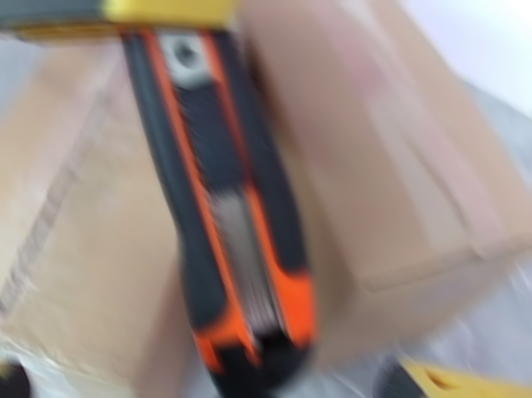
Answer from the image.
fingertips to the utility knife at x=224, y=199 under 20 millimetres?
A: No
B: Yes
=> A
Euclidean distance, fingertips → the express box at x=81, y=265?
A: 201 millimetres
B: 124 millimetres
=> B
